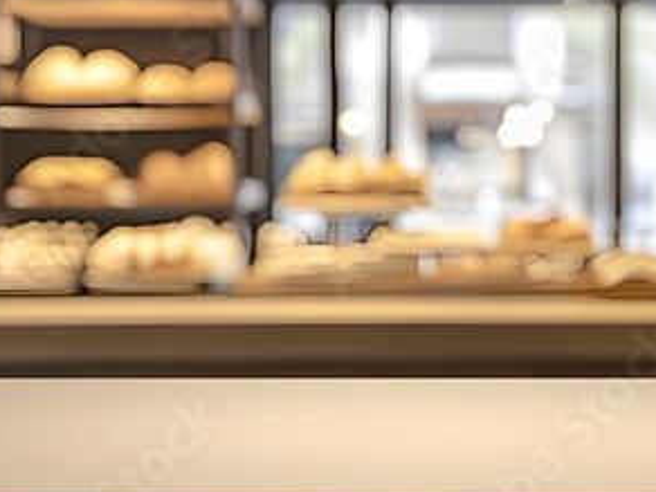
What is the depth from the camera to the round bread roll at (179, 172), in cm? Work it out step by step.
Edges: (137, 173), (235, 173)
Real size across the line of sight ≈ 37.5 cm
Apparent size = 235 - 137 = 98 px
Focal length ≈ 1350 px
Distance from the camera = focal length * real size / apparent size = 1350 * 37.5 / 98 = 516.6 cm
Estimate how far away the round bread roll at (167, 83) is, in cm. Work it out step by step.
Edges: (136, 83), (190, 83)
Real size across the line of sight ≈ 20.8 cm
Apparent size = 190 - 136 = 54 px
Distance from the camera = focal length * real size / apparent size = 1350 * 20.8 / 54 = 520.0 cm
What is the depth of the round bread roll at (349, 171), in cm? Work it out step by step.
Edges: (328, 173), (368, 173)
Real size across the line of sight ≈ 12.7 cm
Apparent size = 368 - 328 = 40 px
Distance from the camera = focal length * real size / apparent size = 1350 * 12.7 / 40 = 428.6 cm
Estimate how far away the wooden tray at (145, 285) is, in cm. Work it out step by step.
Edges: (84, 282), (206, 290)
Real size across the line of sight ≈ 26.3 cm
Apparent size = sqrt((206 - 84)^2 + (290 - 282)^2) = 122 px
Distance from the camera = focal length * real size / apparent size = 1350 * 26.3 / 122 = 291.0 cm
